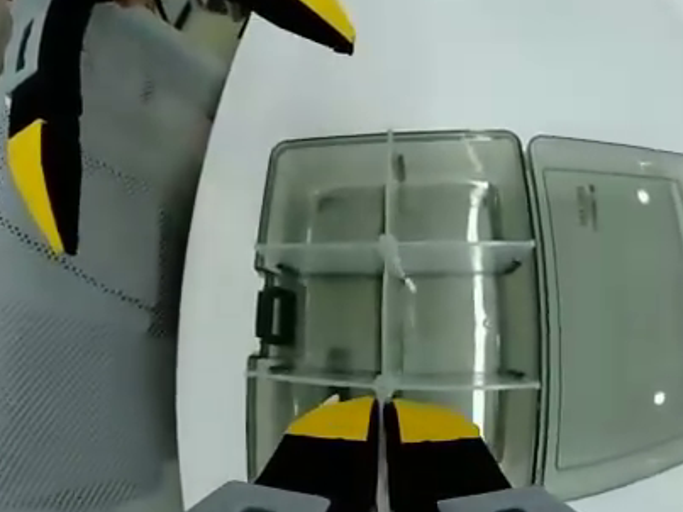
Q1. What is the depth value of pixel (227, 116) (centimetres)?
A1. 24.4cm

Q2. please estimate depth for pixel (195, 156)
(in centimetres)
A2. 26.1cm

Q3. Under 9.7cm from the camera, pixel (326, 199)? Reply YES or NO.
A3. NO

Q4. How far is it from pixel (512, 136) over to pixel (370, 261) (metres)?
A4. 0.087m

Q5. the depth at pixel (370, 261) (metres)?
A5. 0.167m

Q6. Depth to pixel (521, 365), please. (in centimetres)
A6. 14.0cm

